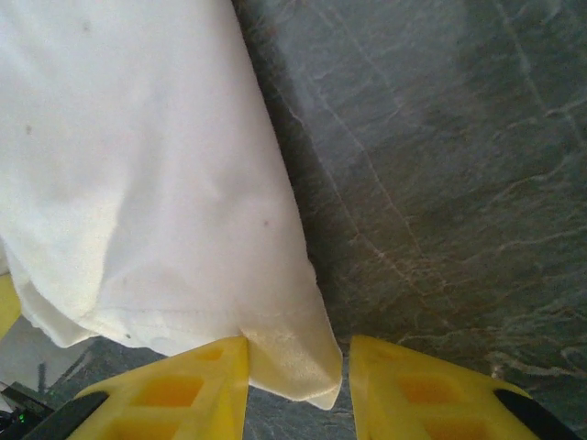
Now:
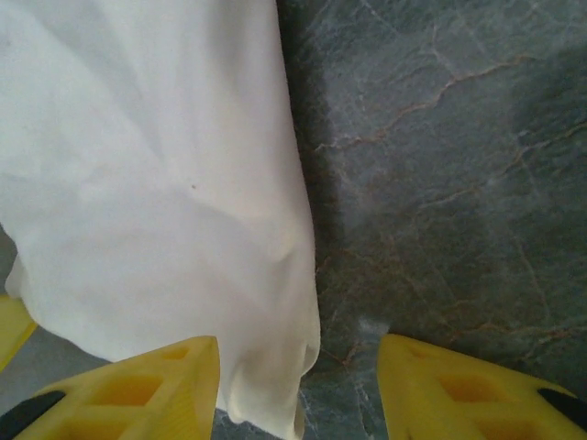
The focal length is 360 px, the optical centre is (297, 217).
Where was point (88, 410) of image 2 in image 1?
on the gripper
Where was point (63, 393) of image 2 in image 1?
on the gripper
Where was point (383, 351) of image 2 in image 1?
on the gripper
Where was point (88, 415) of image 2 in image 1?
on the gripper
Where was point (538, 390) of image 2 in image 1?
on the gripper
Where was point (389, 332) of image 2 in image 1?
on the gripper
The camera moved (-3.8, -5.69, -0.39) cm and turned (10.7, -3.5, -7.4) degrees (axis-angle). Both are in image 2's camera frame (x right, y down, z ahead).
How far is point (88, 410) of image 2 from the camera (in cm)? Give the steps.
In image 1: it moves with the camera, so can't triangulate
Estimated depth ≈ 5.8 cm
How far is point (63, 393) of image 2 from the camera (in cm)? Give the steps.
In image 1: it moves with the camera, so can't triangulate
Estimated depth ≈ 6.3 cm
